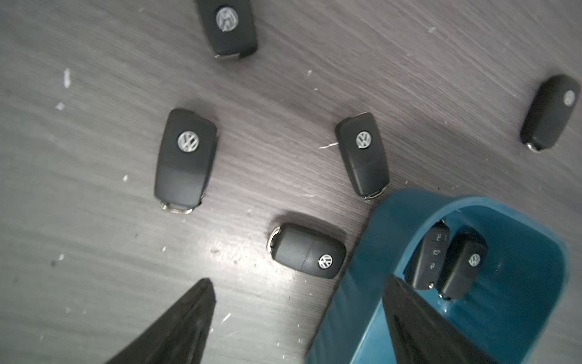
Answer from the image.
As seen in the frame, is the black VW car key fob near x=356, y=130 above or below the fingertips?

above

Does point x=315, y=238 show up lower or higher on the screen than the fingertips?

higher

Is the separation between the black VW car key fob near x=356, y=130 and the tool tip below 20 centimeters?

yes

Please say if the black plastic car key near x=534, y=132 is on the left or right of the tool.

right

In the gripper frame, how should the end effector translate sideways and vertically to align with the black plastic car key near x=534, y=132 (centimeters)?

right: 24.0 centimeters and up: 3.3 centimeters

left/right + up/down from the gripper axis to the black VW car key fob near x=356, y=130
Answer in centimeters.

right: 4.8 centimeters and up: 4.5 centimeters

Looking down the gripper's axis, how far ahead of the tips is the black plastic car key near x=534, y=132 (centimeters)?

13.7 centimeters

